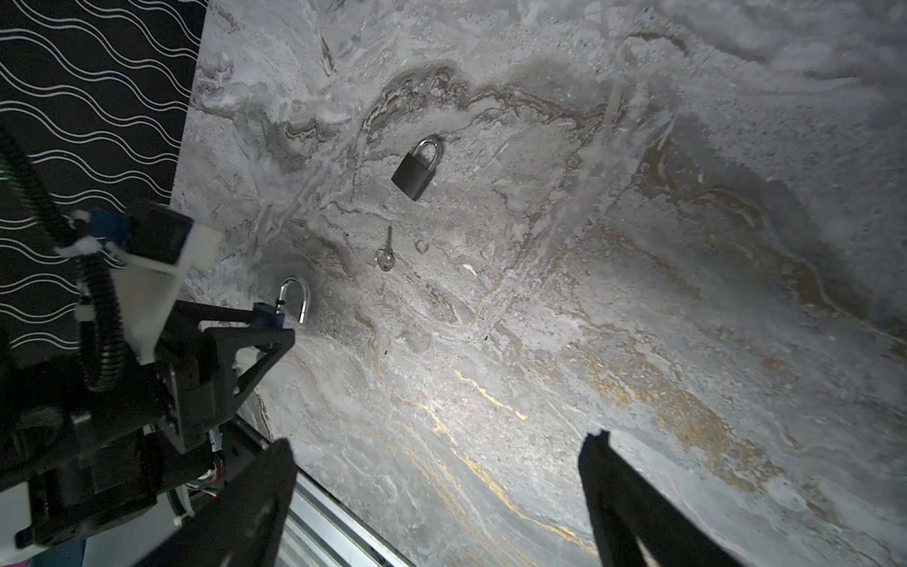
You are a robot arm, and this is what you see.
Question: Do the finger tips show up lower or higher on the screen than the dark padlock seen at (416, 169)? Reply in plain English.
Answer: The finger tips are lower in the image.

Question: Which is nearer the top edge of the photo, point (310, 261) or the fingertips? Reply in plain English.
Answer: Point (310, 261) is nearer the top of the photo than the fingertips.

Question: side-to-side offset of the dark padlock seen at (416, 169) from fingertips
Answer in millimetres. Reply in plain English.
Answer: The side-to-side move that centers the gripper on the dark padlock seen at (416, 169) is 15 millimetres left.

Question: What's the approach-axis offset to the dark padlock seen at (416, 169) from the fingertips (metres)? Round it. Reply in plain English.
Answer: Counting only the direction the gripper points, the dark padlock seen at (416, 169) is ahead of the jaw tips by 0.23 metres.

